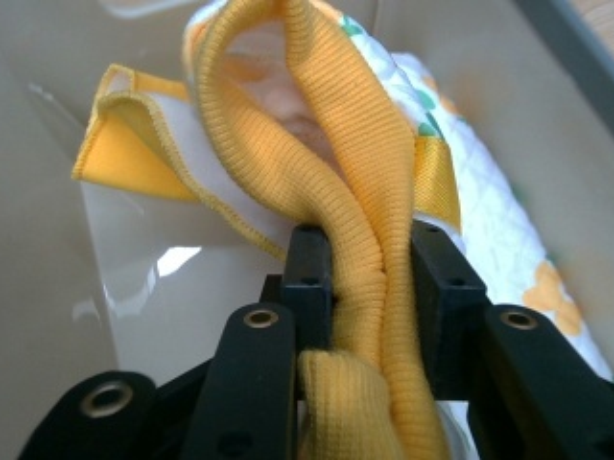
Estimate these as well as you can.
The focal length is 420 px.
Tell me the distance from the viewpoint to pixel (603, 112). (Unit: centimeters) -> 11.9 cm.
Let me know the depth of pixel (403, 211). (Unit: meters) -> 0.096 m.
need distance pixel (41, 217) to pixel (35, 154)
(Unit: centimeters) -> 3.0 cm.
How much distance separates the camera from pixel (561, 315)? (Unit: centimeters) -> 13.2 cm.
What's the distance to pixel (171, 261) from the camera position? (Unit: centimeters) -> 18.7 cm.
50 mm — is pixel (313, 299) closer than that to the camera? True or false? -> False.
